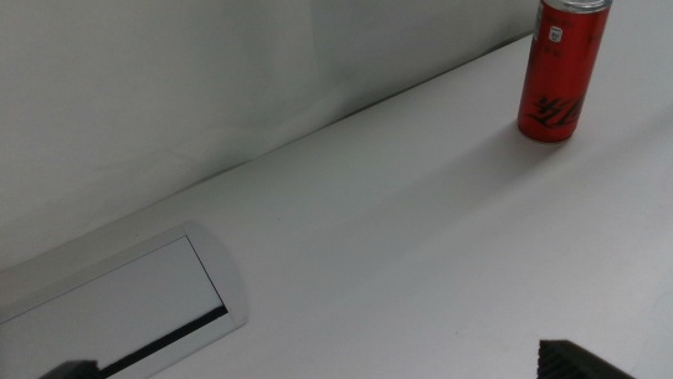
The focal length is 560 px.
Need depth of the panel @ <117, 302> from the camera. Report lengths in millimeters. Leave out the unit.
466
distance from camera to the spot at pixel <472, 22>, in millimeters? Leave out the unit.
620
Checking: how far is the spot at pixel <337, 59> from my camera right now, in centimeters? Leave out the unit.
54.2
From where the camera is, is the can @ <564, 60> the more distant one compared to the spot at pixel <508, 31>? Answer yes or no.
No
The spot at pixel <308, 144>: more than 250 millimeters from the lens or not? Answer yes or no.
Yes
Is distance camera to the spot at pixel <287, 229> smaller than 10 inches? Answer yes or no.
No
